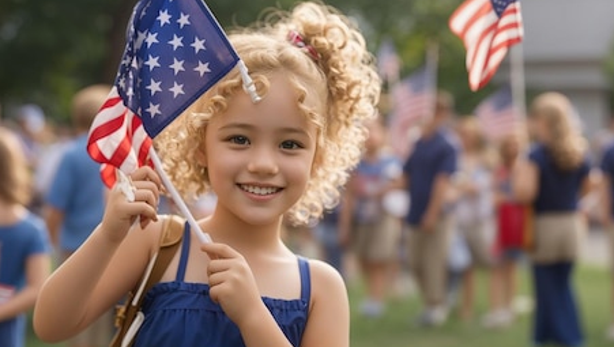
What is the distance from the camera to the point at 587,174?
11.3m

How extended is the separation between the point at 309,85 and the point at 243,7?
75.7 feet

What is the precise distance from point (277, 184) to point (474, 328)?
9985 mm

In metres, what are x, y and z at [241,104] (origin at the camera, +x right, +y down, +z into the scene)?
(-0.18, -0.19, 3.21)

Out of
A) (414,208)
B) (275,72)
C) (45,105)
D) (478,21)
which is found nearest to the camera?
(275,72)

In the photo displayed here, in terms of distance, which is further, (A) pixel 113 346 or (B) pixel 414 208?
(B) pixel 414 208

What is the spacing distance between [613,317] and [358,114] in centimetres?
1036

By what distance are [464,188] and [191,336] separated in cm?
1112

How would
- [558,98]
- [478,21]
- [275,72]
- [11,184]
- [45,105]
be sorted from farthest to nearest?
[45,105], [558,98], [11,184], [478,21], [275,72]

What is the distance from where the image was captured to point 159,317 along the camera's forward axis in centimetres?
327

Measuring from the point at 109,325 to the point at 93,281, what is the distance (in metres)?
5.45

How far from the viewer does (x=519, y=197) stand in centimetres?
1113

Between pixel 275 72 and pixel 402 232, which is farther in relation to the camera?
pixel 402 232

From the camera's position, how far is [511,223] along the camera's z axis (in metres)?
12.5

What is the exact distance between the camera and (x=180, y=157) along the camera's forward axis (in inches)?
136

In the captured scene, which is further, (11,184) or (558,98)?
(558,98)

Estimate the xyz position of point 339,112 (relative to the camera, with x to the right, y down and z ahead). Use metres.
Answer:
(0.10, -0.18, 3.51)

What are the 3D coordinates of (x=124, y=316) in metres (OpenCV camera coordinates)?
(-0.51, 0.40, 3.36)

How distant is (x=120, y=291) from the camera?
3.31 m

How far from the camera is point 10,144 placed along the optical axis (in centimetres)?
635

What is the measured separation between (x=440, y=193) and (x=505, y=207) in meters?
0.71

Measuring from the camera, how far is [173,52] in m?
3.22

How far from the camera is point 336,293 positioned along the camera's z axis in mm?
3428
